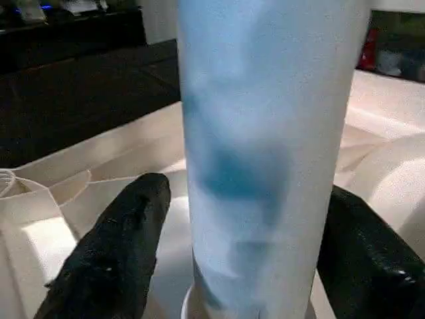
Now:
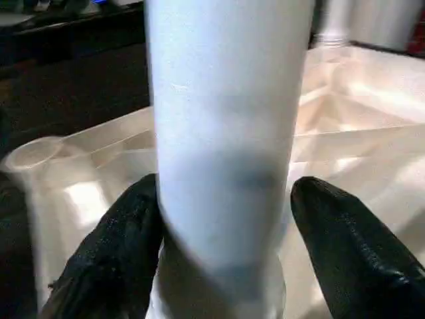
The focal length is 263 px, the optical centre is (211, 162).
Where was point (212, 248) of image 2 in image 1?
out of view
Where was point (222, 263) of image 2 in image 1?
out of view
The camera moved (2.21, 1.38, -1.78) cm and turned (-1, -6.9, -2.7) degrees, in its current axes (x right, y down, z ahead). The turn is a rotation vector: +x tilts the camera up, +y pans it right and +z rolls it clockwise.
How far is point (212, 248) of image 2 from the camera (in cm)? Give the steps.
Same point in image 1: out of view, so can't triangulate
Depth ≈ 7.4 cm
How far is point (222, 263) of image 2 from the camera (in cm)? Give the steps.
Same point in image 1: out of view, so can't triangulate
Depth ≈ 7.5 cm
